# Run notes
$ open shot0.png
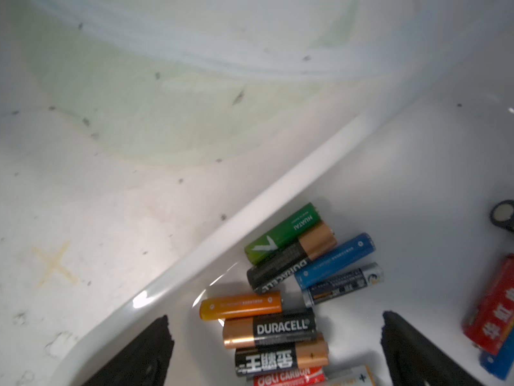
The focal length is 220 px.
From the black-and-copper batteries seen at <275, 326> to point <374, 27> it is 0.157 metres.
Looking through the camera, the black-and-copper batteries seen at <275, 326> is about 0.111 metres away.
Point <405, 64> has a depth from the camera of 0.114 metres.
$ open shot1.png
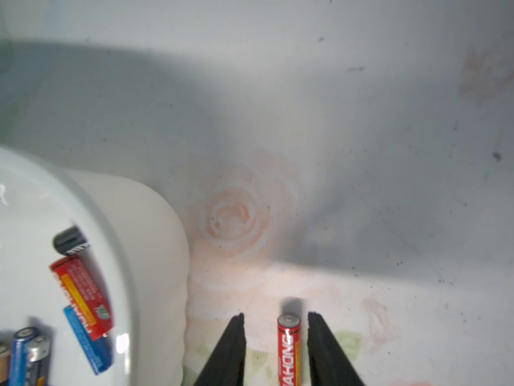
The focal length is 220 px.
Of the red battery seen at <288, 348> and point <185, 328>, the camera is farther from point <185, 328>.
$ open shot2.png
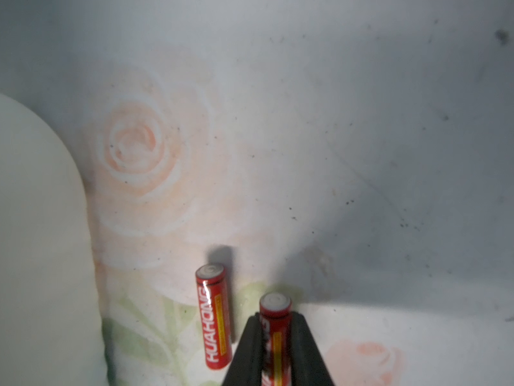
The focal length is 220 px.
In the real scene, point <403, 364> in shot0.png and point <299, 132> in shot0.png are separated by 0.105 metres, point to point.
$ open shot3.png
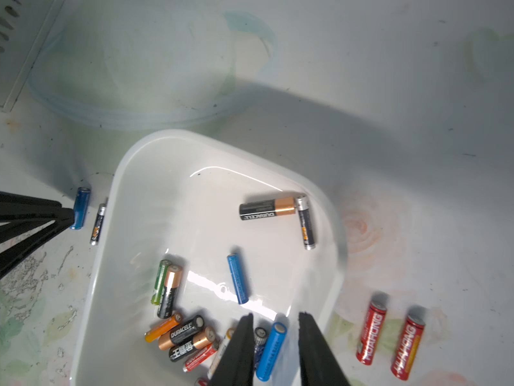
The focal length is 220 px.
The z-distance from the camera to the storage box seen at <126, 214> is 0.170 metres.
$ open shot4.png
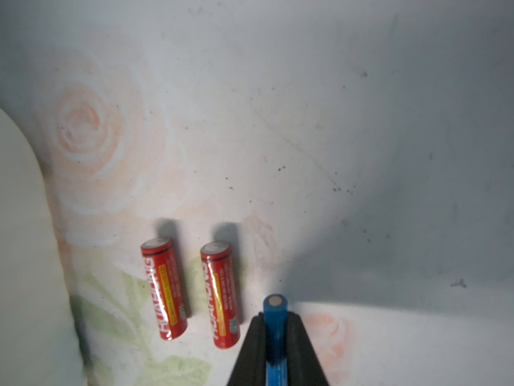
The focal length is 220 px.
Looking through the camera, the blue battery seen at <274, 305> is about 0.087 metres away.
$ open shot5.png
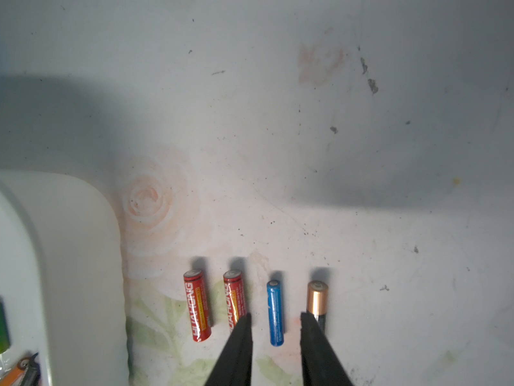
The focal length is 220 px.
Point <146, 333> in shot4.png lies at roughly 0.132 metres from the camera.
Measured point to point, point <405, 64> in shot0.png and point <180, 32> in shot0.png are 0.126 metres apart.
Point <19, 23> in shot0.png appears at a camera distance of 0.136 metres.
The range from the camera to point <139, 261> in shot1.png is 0.077 metres.
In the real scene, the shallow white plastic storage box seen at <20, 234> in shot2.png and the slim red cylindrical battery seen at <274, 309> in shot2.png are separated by 0.092 metres, point to point.
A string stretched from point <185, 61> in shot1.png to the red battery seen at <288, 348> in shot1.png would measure 0.157 metres.
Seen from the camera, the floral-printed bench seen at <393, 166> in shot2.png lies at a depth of 0.083 metres.
